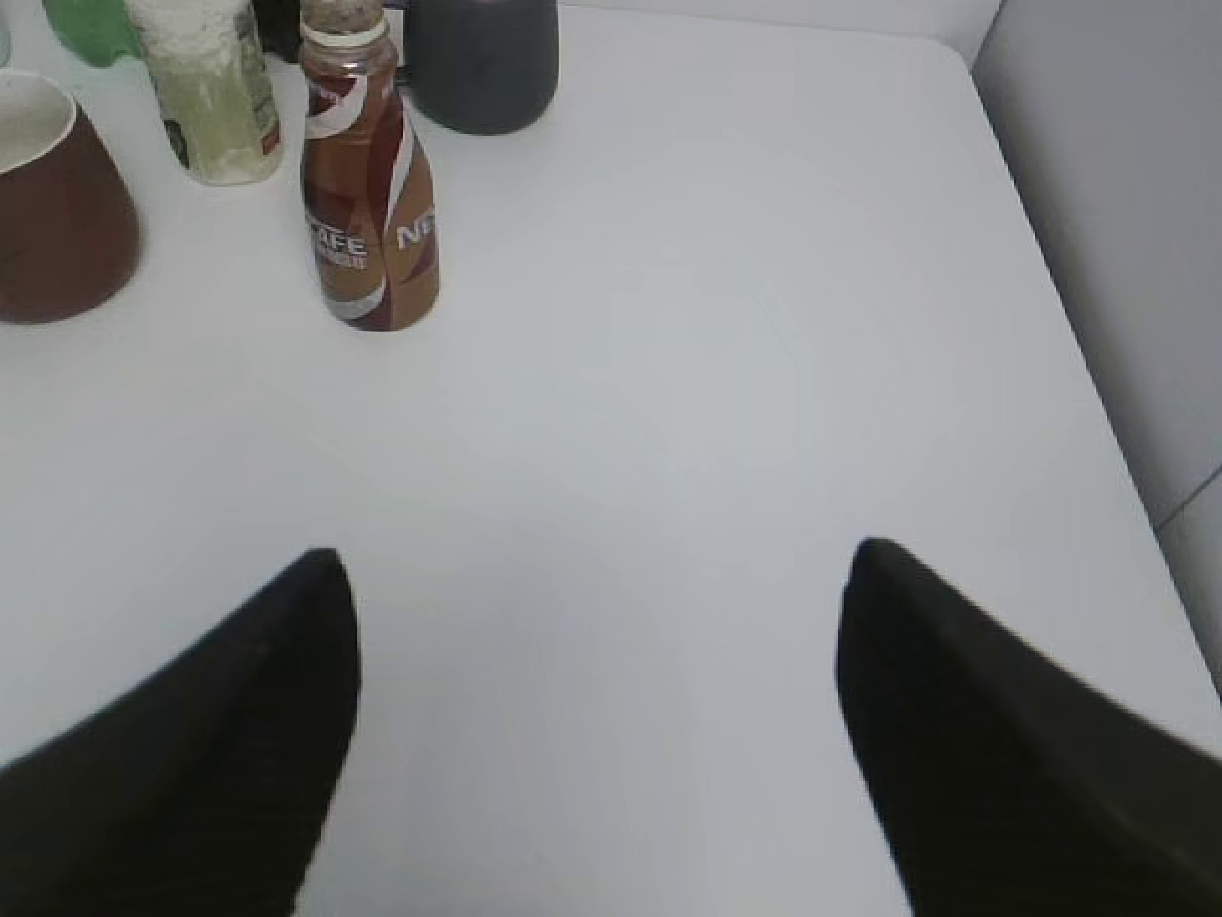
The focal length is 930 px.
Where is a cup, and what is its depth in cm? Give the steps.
Pixel: (69, 228)
Endpoints: (69, 94), (69, 316)
Apparent size = 316 - 94 = 222 px
True size ≈ 9.5 cm
Depth = focal length * true size / apparent size = 930 * 9.5 / 222 = 39.8 cm
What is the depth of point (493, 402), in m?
0.423
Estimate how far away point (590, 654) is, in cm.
35.6
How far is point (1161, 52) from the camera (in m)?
0.467
